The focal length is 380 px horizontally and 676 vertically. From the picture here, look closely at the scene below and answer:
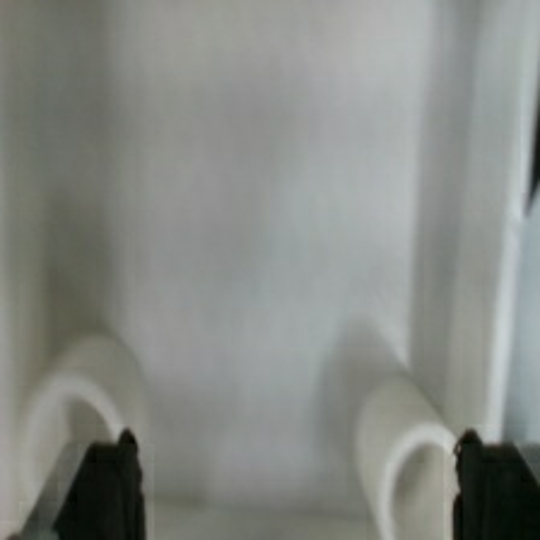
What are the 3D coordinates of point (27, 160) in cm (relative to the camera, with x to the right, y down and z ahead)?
(-8.7, -2.1, 13.6)

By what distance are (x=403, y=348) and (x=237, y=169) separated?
7.9cm

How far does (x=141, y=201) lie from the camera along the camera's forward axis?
141mm

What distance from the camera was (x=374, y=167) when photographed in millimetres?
148

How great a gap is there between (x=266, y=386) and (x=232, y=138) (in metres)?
0.057

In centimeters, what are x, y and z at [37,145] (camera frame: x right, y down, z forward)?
(-8.4, -2.4, 13.5)

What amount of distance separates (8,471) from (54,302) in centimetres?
4.2

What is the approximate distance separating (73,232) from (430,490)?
0.474 feet

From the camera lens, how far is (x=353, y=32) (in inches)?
5.59

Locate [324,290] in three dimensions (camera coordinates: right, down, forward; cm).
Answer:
(2.0, 0.6, 15.1)

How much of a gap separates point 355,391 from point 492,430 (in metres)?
0.063

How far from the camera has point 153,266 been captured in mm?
144

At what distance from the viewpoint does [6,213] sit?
13.7 cm

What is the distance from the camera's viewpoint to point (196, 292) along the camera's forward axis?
0.146 meters

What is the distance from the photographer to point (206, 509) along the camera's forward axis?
15.6 cm

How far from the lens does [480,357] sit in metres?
0.162

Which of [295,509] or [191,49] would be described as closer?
[191,49]

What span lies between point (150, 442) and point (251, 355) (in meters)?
0.044

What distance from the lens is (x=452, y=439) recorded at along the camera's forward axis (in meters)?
0.135
